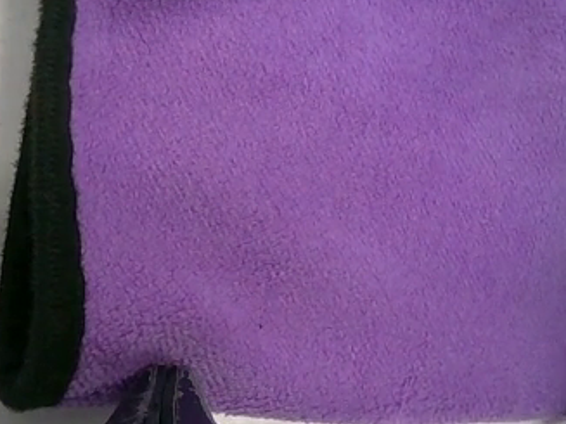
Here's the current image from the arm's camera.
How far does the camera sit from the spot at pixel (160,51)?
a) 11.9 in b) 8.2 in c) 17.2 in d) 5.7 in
d)

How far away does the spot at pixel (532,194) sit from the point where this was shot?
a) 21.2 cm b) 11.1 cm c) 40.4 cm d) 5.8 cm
a)

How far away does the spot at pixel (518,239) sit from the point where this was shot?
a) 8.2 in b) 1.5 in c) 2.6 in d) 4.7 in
a)

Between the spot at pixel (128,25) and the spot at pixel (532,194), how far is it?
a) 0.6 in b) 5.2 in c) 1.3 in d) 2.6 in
b)

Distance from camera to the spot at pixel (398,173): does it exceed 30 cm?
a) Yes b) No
b)

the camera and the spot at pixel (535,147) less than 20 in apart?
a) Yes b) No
a)

